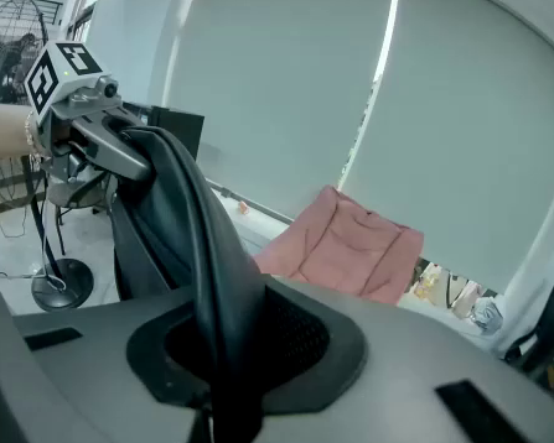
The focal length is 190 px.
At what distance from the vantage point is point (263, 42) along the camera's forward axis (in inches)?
37.20

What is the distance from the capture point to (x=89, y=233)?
104.5 centimetres

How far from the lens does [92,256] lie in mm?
951

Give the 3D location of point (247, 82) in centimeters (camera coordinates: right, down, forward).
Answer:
(-19.6, -100.5, 110.5)

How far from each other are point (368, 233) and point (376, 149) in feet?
1.726

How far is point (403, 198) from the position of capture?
1136mm

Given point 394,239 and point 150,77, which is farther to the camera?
point 150,77

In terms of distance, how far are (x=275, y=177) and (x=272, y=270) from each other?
70.3cm

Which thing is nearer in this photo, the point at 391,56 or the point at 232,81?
the point at 391,56

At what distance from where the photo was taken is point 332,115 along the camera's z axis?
1054mm

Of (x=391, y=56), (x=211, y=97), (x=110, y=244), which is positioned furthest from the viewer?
(x=211, y=97)

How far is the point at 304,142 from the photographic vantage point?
3.876ft

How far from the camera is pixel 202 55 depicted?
1.084m

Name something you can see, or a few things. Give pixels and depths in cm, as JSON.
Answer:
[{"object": "pink seat", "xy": [343, 245], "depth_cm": 108.1}]

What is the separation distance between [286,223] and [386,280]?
2.669ft

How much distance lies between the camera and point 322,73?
3.125ft

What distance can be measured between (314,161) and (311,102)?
1.302 ft

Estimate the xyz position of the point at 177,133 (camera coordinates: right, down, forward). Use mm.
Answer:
(-597, -522, 941)
